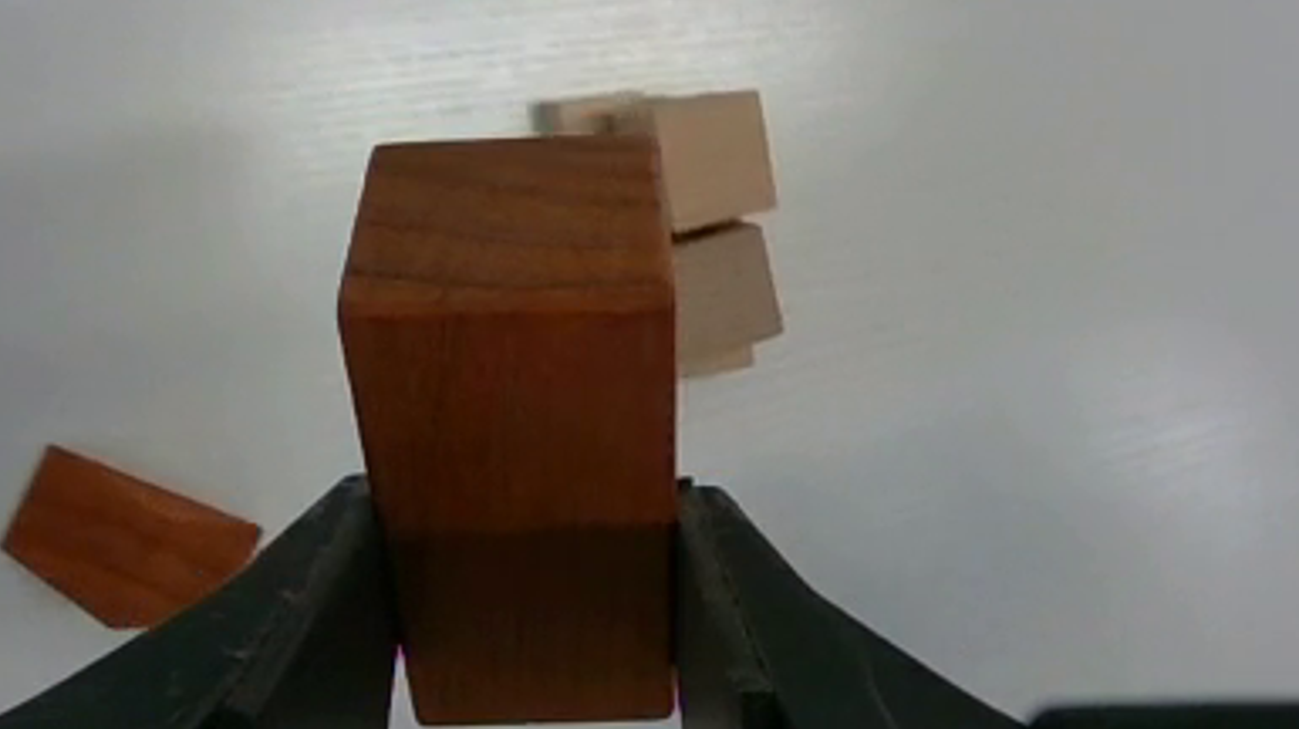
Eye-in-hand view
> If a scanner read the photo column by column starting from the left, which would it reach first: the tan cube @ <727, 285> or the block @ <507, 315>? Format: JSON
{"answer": "the block"}
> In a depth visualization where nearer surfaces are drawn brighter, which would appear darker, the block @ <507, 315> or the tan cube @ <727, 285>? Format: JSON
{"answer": "the tan cube"}
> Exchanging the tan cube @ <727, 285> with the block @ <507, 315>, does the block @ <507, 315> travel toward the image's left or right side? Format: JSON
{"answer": "right"}
